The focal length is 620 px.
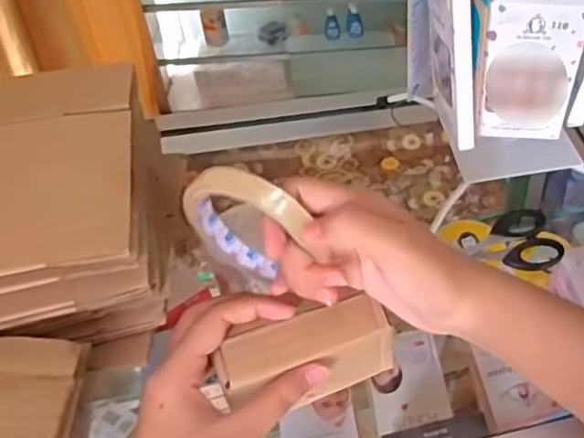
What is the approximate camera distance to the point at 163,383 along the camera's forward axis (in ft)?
1.207

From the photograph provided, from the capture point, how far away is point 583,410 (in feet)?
1.121

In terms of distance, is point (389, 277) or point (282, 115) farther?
point (282, 115)

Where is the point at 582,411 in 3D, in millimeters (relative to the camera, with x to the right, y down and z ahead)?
(168, 113, 342)

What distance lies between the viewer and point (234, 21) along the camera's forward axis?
1970 millimetres

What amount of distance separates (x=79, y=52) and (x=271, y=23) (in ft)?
2.542

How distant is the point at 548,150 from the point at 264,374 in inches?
11.67

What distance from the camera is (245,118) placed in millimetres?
613

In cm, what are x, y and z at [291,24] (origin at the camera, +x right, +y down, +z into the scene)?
(0.6, -61.4, 194.8)

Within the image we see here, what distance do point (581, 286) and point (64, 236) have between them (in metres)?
0.387

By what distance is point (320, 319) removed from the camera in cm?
38.9

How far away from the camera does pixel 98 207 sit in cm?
42.7

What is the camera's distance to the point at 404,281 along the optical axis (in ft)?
1.068

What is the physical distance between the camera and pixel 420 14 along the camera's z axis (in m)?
0.426

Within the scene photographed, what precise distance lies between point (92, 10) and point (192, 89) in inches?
24.27

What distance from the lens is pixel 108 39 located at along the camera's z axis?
156.2 centimetres

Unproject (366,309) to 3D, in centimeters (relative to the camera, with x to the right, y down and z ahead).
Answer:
(4.8, 5.5, 38.8)

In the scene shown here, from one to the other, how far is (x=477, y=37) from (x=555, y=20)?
0.050 metres

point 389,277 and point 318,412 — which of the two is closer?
point 389,277

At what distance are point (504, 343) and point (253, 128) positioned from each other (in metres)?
0.350
